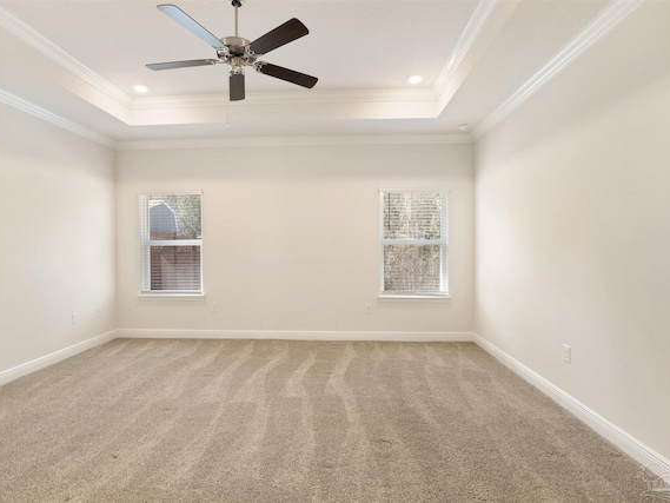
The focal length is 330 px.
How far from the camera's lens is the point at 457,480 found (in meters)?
1.75

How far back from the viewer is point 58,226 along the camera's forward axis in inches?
137

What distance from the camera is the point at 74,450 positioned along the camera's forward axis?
6.40 feet

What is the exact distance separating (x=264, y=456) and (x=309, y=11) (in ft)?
9.58

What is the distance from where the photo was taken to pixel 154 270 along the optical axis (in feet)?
14.6

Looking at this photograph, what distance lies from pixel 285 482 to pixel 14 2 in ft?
11.4

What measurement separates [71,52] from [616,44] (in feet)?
13.1

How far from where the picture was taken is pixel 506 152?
11.1 ft

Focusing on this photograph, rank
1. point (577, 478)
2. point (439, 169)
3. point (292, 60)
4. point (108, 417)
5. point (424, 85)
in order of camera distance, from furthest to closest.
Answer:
point (439, 169) > point (424, 85) > point (292, 60) > point (108, 417) > point (577, 478)

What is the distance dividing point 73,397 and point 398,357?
9.79 feet

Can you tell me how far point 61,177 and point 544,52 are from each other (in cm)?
465

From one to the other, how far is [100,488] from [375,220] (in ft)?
11.5

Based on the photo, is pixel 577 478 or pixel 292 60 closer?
pixel 577 478

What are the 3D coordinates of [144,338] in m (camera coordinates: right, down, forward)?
(-2.51, 1.14, 4.30)

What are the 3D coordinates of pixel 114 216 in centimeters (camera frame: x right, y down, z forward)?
(-295, -47, 437)

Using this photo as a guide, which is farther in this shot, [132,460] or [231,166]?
[231,166]

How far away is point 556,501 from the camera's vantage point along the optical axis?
1.62 metres

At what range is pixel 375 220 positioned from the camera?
4.26 metres

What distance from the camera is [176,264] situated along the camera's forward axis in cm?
443

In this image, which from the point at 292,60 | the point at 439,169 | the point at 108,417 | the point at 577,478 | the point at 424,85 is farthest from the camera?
the point at 439,169

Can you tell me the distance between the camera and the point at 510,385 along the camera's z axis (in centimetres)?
292

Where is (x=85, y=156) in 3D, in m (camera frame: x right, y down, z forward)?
(-2.97, -1.14, 3.88)
